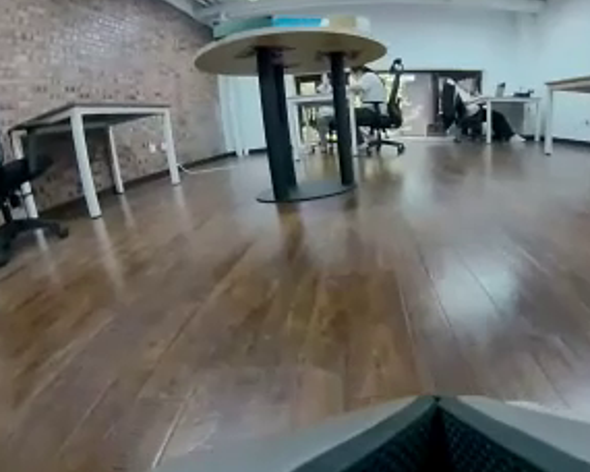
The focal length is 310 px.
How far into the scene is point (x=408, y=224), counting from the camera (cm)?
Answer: approximately 100.5 cm
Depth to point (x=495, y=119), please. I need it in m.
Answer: approximately 4.429 m
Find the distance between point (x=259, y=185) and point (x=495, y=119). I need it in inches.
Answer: approximately 176.2 in
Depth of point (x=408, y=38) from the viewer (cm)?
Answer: approximately 495.0 cm
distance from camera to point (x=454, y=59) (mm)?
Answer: approximately 4836 mm
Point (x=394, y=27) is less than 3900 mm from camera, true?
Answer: no
